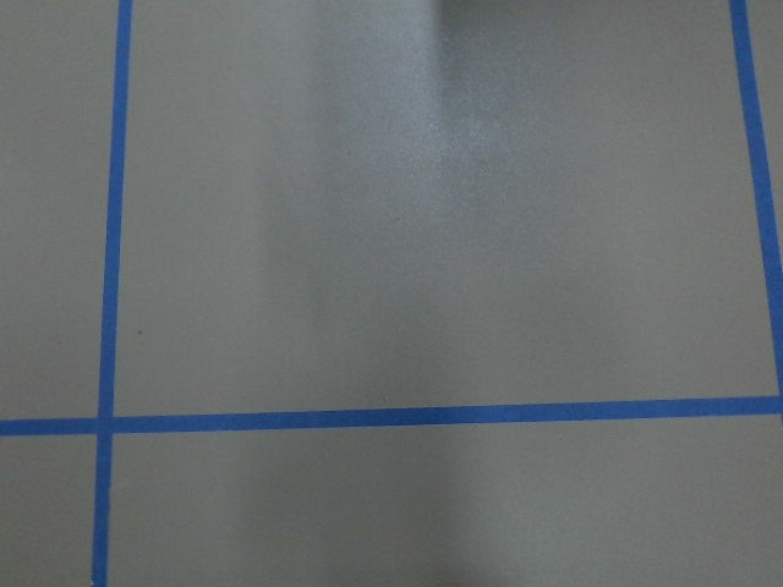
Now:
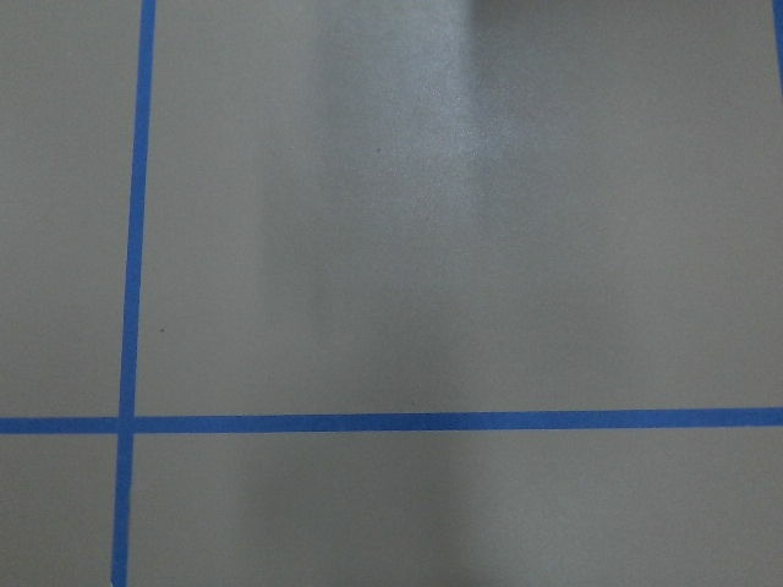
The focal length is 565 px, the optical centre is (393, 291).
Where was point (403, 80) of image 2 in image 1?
[373, 84]
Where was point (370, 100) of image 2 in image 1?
[341, 104]
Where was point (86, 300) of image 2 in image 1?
[65, 303]
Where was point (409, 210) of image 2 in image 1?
[380, 211]
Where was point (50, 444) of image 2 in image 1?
[31, 445]
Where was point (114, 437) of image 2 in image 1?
[93, 437]
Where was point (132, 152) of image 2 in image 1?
[109, 158]
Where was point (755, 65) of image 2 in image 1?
[713, 65]
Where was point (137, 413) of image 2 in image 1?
[117, 414]
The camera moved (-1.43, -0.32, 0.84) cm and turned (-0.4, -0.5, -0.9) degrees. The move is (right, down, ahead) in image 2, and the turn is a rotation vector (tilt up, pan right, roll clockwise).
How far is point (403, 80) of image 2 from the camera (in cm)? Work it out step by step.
Match in image 1: (373, 84)
Lens distortion: small
With the camera's turn undone = (373, 84) rotated by (0.4, 0.5, 0.9) degrees = (381, 79)
Parallax in x = 381 − 403 = -22 px
Pixels from centre = 381 − 393 = -12 px
Depth = (focal length × move right − pixels from centre × move ahead) / parallax = (565 × (-1.43) − (-12) × 0.84) / (-22) = (-807.95 − (-10.08)) / (-22) = -797.87 / (-22) = 36.3 cm
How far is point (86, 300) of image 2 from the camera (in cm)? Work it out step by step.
Match in image 1: (65, 303)
Lens distortion: small
With the camera's turn undone = (65, 303) rotated by (0.4, 0.5, 0.9) degrees = (71, 294)
Parallax in x = 71 − 86 = -15 px
Pixels from centre = 71 − 393 = -322 px
Depth = (focal length × move right − pixels from centre × move ahead) / parallax = (565 × (-1.43) − (-322) × 0.84) / (-15) = (-807.95 − (-270.48)) / (-15) = -537.47 / (-15) = 35.8 cm
